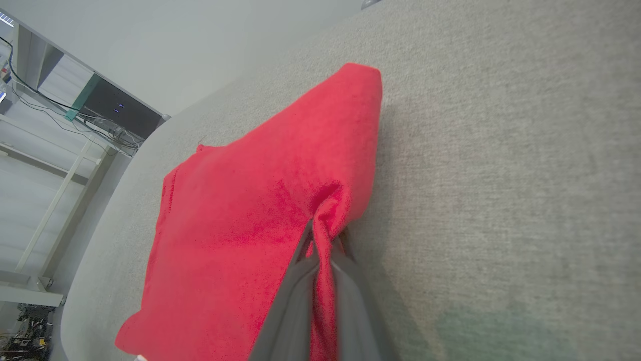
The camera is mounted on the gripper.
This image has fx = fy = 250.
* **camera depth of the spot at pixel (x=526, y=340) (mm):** 89
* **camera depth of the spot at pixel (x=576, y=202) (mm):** 99
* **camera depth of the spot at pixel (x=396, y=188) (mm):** 146
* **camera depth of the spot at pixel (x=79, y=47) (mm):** 776
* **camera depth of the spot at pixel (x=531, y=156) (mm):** 116
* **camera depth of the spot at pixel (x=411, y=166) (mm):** 148
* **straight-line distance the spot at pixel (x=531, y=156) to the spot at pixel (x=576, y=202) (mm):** 28
